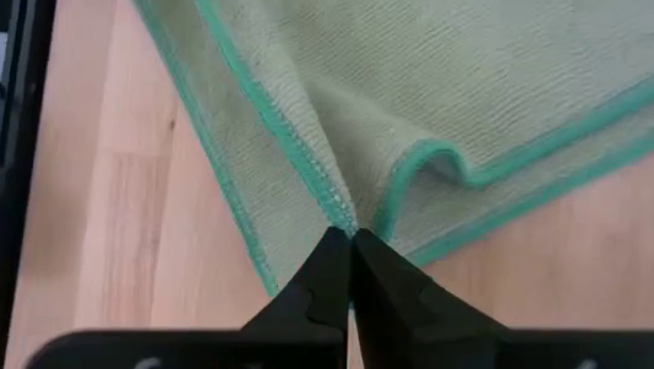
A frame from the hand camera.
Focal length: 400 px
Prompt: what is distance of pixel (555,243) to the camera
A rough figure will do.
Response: 14 centimetres.

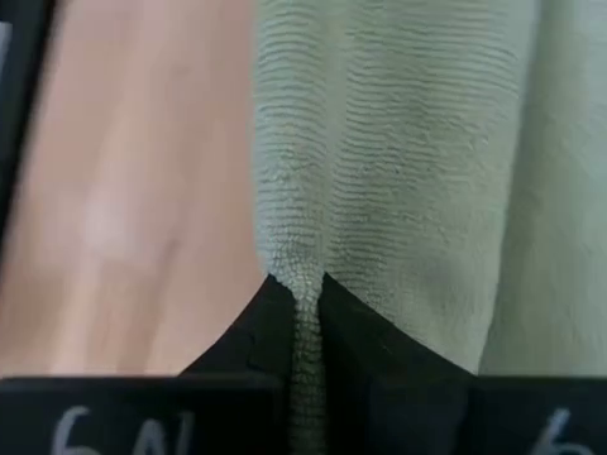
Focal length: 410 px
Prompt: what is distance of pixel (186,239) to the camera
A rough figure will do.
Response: 16 centimetres.

